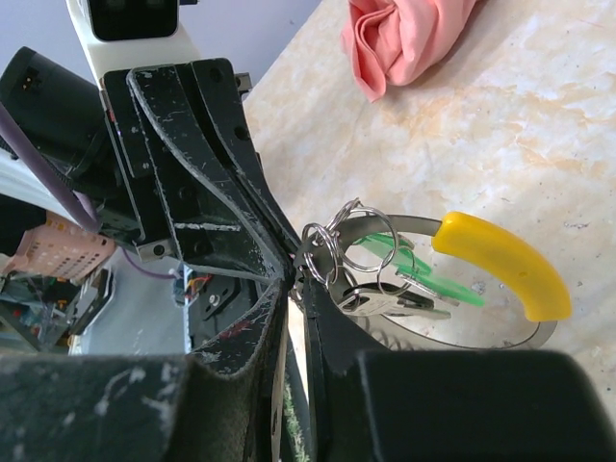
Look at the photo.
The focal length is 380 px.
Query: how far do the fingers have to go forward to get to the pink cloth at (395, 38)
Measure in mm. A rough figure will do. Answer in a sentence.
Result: The along-axis distance from the fingertips to the pink cloth works out to 264 millimetres.
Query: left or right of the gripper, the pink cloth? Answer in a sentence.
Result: The lateral correction needed for the pink cloth is to the right.
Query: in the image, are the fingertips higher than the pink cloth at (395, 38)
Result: No.
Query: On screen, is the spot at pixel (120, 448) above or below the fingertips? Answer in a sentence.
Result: In the picture, the spot at pixel (120, 448) is below the fingertips.
